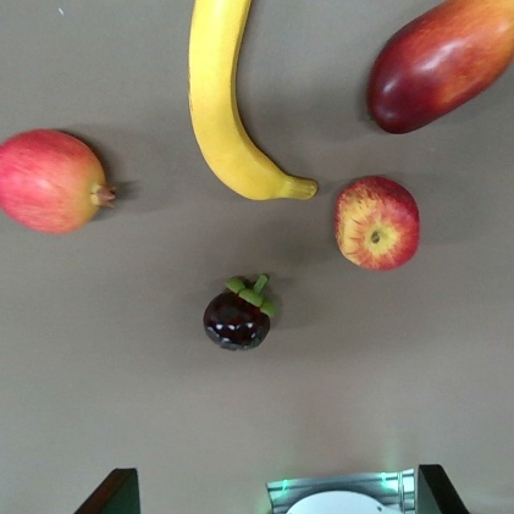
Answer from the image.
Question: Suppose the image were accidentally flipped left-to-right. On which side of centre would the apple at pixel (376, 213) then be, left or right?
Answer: left

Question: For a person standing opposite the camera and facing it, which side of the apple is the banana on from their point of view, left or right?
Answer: right

